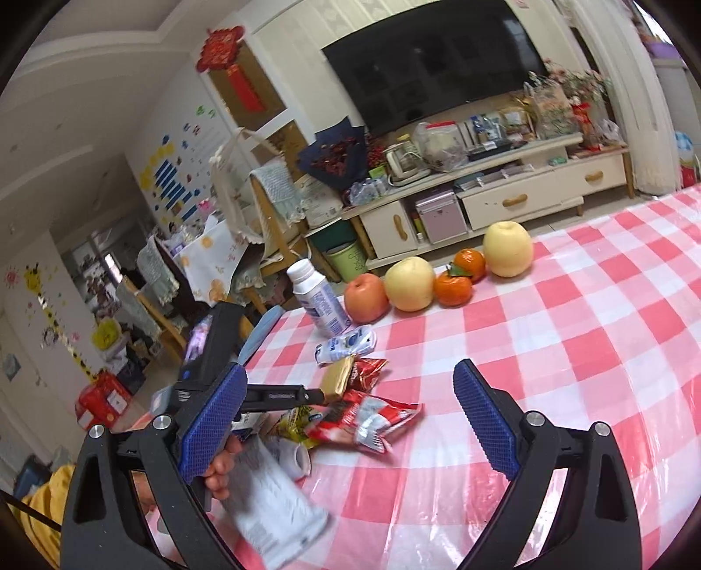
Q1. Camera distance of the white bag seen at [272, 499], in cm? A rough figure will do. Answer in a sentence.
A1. The white bag seen at [272, 499] lies at roughly 19 centimeters from the camera.

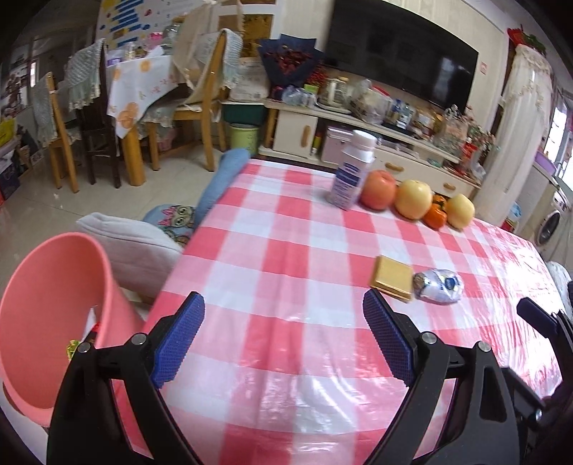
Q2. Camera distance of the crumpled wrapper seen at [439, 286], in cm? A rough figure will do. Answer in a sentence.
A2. The crumpled wrapper seen at [439, 286] lies at roughly 23 centimeters from the camera.

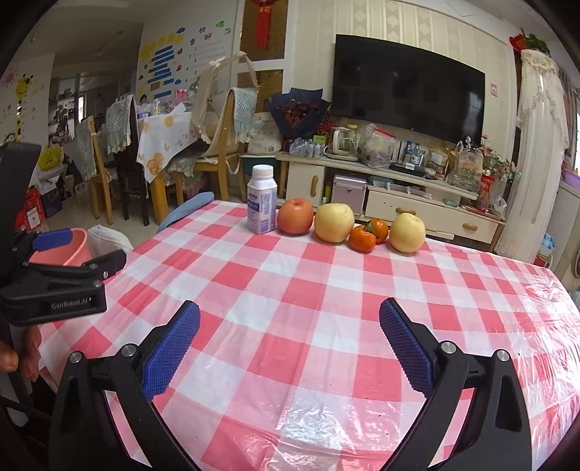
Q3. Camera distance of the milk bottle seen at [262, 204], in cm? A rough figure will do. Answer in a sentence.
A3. The milk bottle seen at [262, 204] lies at roughly 42 centimeters from the camera.

